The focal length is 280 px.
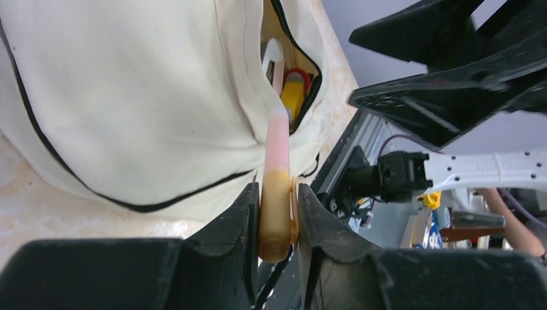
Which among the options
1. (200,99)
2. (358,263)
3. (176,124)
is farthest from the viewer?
(200,99)

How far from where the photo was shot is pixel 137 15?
0.710ft

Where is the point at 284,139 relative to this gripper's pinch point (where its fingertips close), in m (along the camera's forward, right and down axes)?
(0.022, 0.004, -0.029)

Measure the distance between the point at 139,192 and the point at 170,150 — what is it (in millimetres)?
37

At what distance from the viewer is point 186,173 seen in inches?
8.73

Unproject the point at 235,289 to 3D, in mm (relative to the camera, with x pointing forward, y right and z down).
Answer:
(71, -11, 34)

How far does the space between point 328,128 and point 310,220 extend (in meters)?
0.487

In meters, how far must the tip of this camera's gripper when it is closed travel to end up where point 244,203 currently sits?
0.041

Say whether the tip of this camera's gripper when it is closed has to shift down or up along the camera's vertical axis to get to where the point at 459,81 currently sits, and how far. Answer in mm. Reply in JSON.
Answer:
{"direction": "up", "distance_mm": 64}

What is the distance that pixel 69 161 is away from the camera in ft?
0.528

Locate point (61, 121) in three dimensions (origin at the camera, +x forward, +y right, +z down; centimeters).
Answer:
(15.7, -12.4, -1.9)

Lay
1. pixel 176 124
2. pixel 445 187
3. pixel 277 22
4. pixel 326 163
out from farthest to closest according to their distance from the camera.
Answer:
pixel 326 163 > pixel 445 187 > pixel 277 22 > pixel 176 124

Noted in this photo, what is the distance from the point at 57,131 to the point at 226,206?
0.566 feet

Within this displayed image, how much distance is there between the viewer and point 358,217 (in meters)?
0.583

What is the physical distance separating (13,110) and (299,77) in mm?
248

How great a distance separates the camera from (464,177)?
446 millimetres

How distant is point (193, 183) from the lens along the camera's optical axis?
23.7 centimetres

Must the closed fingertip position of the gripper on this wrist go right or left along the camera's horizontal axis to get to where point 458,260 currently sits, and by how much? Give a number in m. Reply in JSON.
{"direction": "right", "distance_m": 0.021}

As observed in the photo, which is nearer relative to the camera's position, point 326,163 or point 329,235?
point 329,235

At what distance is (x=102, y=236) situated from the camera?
0.246 metres

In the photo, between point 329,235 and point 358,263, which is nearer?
point 358,263

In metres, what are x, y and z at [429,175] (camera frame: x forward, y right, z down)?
(0.460, 0.252, 0.034)

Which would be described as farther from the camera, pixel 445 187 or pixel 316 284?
pixel 445 187

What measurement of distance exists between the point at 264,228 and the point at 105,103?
0.454 feet

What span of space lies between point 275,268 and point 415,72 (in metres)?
0.582

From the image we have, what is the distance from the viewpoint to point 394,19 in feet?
0.735

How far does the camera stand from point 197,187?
0.246 meters
